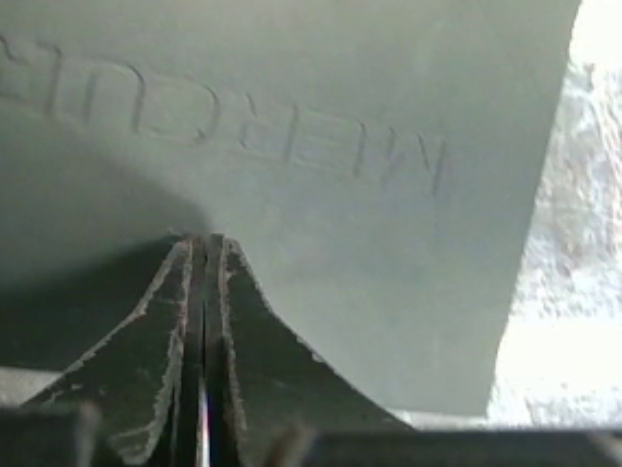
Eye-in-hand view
Checking the spot at pixel [280, 337] against the spot at pixel [383, 55], the one with less depth is the spot at pixel [280, 337].
The camera sees the spot at pixel [38, 166] at a depth of 13.8 cm.
From the spot at pixel [280, 337] to the spot at pixel [383, 55] it is 7.6 cm.
The Euclidean distance from the spot at pixel [38, 166] to the spot at pixel [160, 378] measures 6.4 cm.
The spot at pixel [160, 378] has a depth from the camera of 8.8 cm.
